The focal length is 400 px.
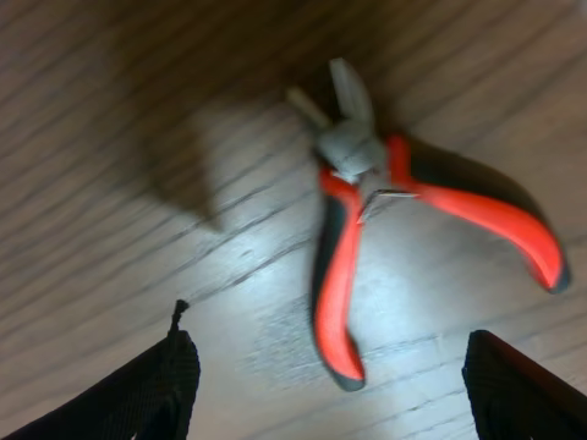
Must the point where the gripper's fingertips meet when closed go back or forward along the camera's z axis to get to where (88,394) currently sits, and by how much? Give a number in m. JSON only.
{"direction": "back", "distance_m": 0.027}

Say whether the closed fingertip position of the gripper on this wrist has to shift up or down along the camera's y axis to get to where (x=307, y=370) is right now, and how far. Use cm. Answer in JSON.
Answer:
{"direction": "down", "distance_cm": 2.3}

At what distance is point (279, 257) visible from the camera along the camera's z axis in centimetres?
12.9

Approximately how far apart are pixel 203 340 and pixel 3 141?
84 mm

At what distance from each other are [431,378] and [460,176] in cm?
8.5

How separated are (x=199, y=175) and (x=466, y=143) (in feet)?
0.258

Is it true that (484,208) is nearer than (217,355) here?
Yes

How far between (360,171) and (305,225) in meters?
0.027

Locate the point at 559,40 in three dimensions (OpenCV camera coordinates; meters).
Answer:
(0.073, -0.049, 0.102)

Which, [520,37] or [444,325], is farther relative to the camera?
[444,325]

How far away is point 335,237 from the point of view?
0.379ft

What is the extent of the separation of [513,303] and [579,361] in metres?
0.049

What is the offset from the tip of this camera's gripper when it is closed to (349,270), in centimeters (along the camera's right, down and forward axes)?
(0.8, -1.9, 2.3)

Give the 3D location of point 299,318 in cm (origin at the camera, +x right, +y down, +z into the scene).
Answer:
(0.2, 3.4, 13.9)

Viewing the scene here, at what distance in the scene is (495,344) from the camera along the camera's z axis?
83 millimetres

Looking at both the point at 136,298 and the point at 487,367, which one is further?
the point at 136,298

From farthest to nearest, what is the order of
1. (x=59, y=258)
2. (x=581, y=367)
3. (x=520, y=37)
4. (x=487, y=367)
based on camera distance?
(x=581, y=367) → (x=59, y=258) → (x=520, y=37) → (x=487, y=367)

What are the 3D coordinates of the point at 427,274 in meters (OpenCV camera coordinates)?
(0.046, 0.019, 0.133)

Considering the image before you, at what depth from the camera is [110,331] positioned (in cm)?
13.9

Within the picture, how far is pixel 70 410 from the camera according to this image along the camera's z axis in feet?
0.209

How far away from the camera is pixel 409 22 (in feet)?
0.328

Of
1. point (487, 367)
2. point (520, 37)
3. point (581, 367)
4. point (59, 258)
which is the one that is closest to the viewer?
point (487, 367)

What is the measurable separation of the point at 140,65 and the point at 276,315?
8.7 cm

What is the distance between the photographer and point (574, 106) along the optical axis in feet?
0.359

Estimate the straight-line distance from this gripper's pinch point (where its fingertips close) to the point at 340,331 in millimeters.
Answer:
33

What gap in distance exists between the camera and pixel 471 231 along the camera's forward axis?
126 millimetres

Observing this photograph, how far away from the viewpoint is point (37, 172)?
0.115m
